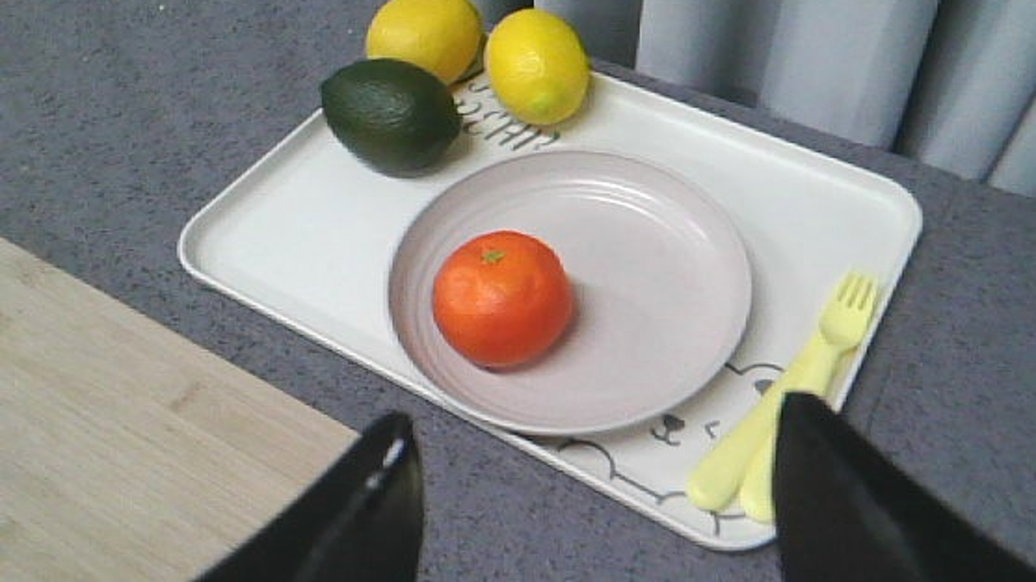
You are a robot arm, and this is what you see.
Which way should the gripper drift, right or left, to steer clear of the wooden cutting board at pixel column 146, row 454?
right
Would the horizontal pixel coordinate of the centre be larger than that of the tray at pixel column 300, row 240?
yes
